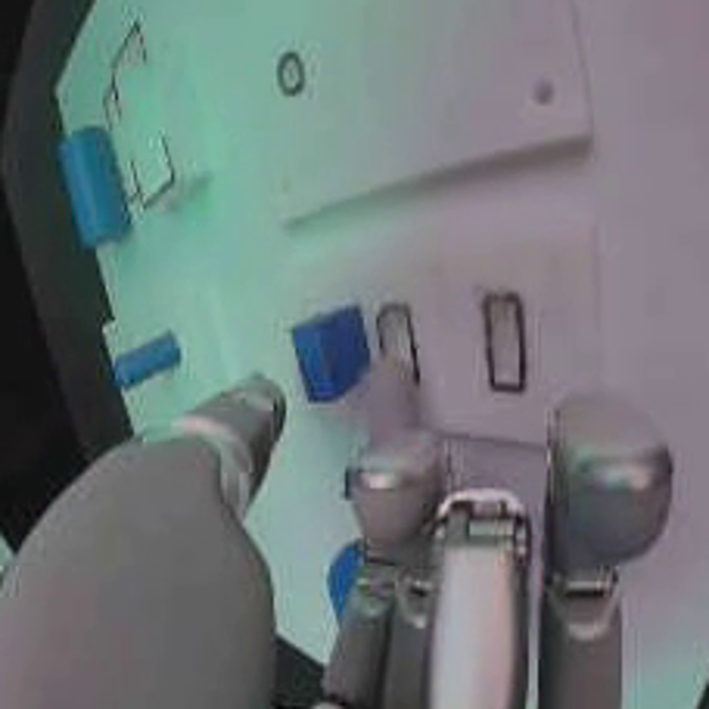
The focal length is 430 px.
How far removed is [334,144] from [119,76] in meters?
0.134

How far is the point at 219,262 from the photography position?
195 millimetres

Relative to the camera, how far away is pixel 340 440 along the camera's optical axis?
7.07 inches

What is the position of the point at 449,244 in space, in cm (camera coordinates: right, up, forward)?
(2.8, 2.7, 12.5)

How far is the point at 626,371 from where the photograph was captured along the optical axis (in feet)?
0.341

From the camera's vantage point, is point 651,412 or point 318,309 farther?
point 318,309

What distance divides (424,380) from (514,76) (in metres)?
0.079

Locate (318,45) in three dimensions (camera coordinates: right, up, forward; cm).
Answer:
(-1.0, 8.3, 12.9)

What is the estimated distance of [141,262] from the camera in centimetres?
24.5

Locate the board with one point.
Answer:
[483,7]

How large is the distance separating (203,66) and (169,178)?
42 mm

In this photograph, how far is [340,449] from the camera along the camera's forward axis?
181 mm

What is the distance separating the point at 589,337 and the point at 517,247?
0.090 ft

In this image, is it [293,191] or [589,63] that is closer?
[589,63]

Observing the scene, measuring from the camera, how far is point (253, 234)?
0.578 feet

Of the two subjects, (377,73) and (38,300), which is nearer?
(377,73)

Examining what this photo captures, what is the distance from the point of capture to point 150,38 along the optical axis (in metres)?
0.162

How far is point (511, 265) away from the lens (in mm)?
114
